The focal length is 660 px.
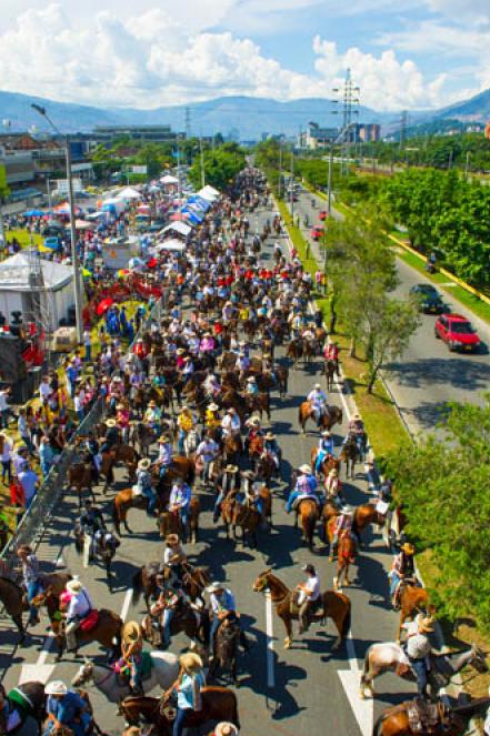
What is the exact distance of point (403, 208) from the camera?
5337 cm

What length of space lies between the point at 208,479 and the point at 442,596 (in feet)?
26.5

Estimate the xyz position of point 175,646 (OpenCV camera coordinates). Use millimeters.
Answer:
(-1208, 4813, 11147)

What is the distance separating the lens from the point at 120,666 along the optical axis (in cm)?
911

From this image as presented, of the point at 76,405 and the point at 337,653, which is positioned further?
the point at 76,405

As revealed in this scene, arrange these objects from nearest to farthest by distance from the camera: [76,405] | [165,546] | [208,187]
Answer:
1. [165,546]
2. [76,405]
3. [208,187]

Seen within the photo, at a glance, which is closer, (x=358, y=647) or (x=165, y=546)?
(x=358, y=647)

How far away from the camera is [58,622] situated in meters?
10.8

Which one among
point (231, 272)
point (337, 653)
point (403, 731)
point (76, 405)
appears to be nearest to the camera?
point (403, 731)

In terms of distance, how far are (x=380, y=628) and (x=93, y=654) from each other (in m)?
5.03

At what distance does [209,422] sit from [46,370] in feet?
32.3

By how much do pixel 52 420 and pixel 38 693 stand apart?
440 inches

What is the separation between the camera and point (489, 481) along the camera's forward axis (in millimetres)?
8536

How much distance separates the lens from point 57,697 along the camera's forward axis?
8.06 metres

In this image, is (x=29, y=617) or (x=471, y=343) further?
(x=471, y=343)

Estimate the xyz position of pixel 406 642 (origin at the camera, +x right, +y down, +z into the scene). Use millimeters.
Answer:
(2449, 4172, 9883)

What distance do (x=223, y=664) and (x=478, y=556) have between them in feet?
14.0

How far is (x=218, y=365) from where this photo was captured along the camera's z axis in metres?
24.8

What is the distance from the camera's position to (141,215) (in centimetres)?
5917

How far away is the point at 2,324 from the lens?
90.6 ft

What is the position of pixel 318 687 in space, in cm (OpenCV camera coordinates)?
(116, 505, 1020)

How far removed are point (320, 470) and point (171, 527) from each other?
4.11 metres

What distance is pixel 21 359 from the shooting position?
899 inches
